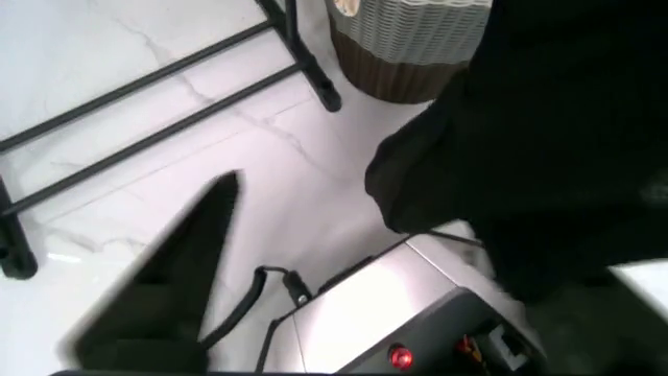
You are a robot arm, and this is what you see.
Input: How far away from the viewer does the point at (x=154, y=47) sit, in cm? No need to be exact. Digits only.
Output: 80
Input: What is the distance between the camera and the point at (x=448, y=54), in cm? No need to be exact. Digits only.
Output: 64
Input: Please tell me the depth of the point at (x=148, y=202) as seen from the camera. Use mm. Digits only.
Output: 702
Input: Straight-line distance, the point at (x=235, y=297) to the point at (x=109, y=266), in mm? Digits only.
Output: 256
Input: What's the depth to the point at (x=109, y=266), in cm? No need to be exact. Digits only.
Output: 66
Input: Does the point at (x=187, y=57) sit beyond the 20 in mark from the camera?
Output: Yes
